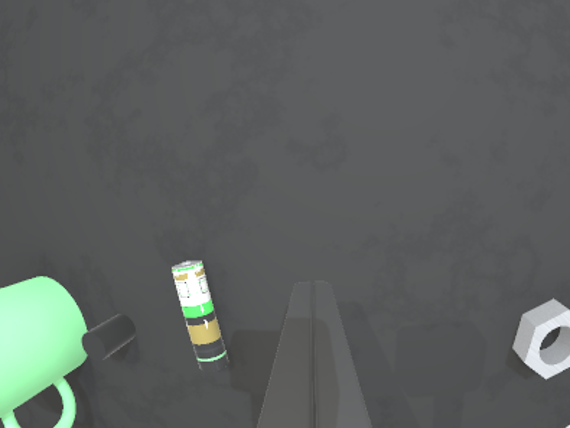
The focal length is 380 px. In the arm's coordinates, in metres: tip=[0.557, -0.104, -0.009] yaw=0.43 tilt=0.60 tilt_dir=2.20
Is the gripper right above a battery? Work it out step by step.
Battery: pixel (199, 315)
Where the gripper would land if it went straight down: (327, 252)
Gap right in the picture ≈ -0.070 m
Gap up in the picture ≈ -0.036 m
Picture right, in the arm's axes = (cos(yaw), sin(yaw)) = (cos(0.43), sin(0.43)) = (0.909, 0.417)
Picture up, in the arm's axes = (-sin(yaw), cos(yaw)) = (-0.417, 0.909)
Move = gap right × picture right + gap up × picture up = -0.070 × (0.909, 0.417) + (-0.036) × (-0.417, 0.909) = (-0.049, -0.062) m
New position = tip + move = (0.557, -0.104) + (-0.049, -0.062) = (0.508, -0.166) m
Distance to move = √((-0.049)² + (-0.062)²) = 0.079 m
Lined up (within 0.02 m)? 0.079 ≥ 0.02, so no
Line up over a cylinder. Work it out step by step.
Cylinder: pixel (108, 337)
Where the gripper would land if it went straight down: (327, 252)
Gap right in the picture ≈ -0.131 m
Gap up in the picture ≈ -0.055 m
Picture right, in the arm's axes = (cos(yaw), sin(yaw)) = (cos(0.43), sin(0.43)) = (0.909, 0.417)
Picture up, in the arm's axes = (-sin(yaw), cos(yaw)) = (-0.417, 0.909)
Move = gap right × picture right + gap up × picture up = -0.131 × (0.909, 0.417) + (-0.055) × (-0.417, 0.909) = (-0.096, -0.105) m
New position = tip + move = (0.557, -0.104) + (-0.096, -0.105) = (0.461, -0.209) m
Distance to move = √((-0.096)² + (-0.105)²) = 0.142 m
Lined up already (within 0.02 m)? 0.142 ≥ 0.02, so no
